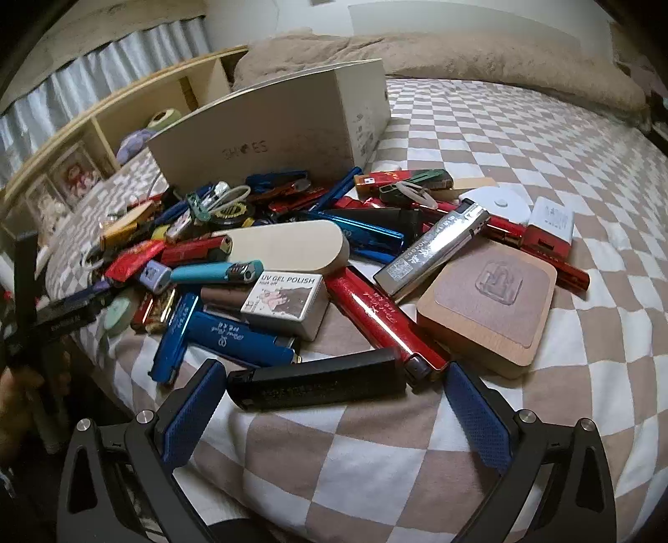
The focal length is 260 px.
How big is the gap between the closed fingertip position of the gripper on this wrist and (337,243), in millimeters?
63

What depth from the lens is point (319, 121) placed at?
0.20 m

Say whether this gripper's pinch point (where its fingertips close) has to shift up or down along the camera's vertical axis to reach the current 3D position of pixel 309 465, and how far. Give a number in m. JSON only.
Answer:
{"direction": "down", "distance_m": 0.041}

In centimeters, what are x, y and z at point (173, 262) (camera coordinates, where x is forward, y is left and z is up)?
(17.9, 13.4, 2.0)

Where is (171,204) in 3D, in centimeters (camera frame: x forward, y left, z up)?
(31.9, 25.1, 12.5)

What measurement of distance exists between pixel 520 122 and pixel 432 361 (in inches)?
19.98

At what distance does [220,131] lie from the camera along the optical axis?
226mm

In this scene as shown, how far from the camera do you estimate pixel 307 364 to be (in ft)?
0.35

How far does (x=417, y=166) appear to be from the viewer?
23.7cm

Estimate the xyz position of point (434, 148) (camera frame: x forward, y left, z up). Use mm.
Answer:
(262, -118, 167)

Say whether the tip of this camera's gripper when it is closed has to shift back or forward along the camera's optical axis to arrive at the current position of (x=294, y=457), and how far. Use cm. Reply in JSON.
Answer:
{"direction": "back", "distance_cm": 3.4}

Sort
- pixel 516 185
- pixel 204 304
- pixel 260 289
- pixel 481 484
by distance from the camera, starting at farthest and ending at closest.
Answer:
pixel 516 185, pixel 204 304, pixel 260 289, pixel 481 484

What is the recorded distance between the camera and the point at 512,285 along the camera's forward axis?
10.9 cm

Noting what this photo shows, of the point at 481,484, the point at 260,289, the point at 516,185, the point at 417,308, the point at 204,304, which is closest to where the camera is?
the point at 481,484

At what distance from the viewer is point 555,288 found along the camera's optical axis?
11.1 cm

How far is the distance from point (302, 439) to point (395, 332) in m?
0.07

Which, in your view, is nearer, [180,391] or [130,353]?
[180,391]

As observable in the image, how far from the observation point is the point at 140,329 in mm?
156

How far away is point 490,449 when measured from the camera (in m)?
0.06

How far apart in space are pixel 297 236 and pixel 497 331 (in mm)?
121

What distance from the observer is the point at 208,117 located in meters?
0.21

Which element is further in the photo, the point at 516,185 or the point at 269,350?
the point at 516,185

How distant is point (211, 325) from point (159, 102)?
53.07 inches

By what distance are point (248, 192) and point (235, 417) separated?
185mm

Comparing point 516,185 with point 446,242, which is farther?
point 516,185

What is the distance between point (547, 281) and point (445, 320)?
67 millimetres

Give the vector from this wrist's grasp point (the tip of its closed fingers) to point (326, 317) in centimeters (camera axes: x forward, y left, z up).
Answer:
(1.0, 0.7, 2.0)
